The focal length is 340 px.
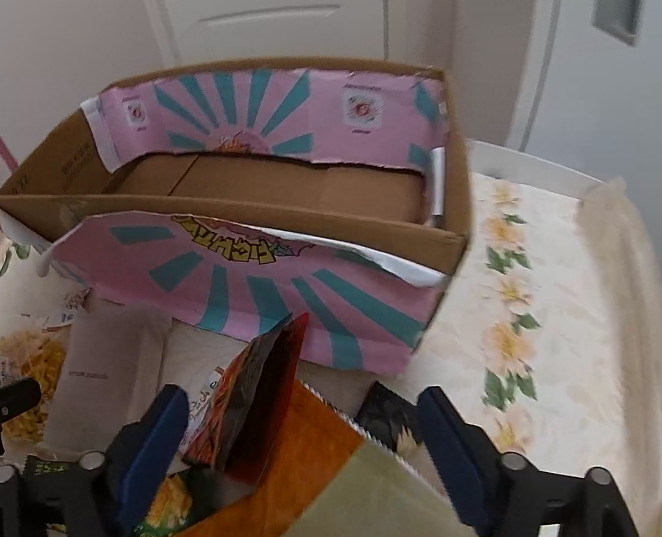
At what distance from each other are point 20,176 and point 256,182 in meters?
0.21

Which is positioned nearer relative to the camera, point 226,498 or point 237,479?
point 237,479

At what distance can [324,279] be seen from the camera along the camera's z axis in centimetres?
13.4

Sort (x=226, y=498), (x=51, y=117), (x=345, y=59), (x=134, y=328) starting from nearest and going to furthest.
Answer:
(x=226, y=498) < (x=134, y=328) < (x=345, y=59) < (x=51, y=117)

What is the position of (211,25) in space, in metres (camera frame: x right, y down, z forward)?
(-0.377, -0.844, 0.892)

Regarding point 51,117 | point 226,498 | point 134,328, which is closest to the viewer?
point 226,498

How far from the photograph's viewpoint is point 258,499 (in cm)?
10.0

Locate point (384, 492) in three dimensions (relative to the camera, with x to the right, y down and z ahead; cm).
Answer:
(2.1, 8.0, 10.2)

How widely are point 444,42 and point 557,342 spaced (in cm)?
97.3

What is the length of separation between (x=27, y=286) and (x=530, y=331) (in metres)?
0.42

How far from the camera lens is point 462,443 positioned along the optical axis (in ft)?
0.25

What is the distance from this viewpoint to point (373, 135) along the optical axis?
25.0cm

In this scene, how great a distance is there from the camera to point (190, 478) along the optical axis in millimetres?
137

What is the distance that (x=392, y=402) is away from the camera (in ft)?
0.55

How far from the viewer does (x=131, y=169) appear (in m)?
0.31

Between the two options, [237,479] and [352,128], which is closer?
[237,479]

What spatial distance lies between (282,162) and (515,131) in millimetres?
217

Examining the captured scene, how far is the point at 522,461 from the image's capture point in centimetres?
6.5

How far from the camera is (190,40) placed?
0.94 m

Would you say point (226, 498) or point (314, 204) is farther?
point (314, 204)

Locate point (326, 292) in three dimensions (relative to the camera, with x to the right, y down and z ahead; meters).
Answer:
(-0.002, 0.010, 0.141)

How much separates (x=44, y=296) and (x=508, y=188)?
42.1 cm

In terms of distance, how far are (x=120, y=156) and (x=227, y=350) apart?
0.25m
